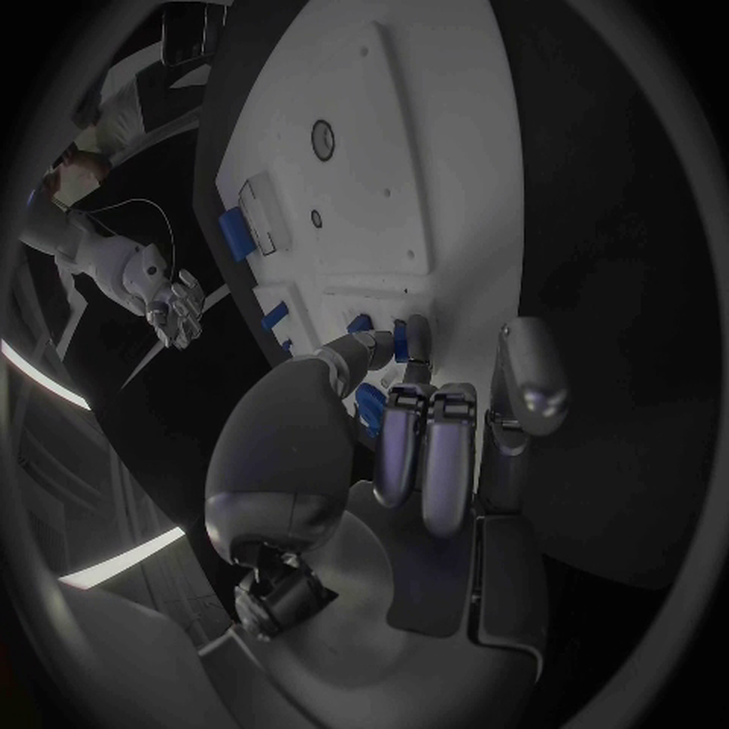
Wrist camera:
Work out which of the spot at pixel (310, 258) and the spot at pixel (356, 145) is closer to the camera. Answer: the spot at pixel (356, 145)
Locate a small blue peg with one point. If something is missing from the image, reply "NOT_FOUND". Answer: (403, 336)
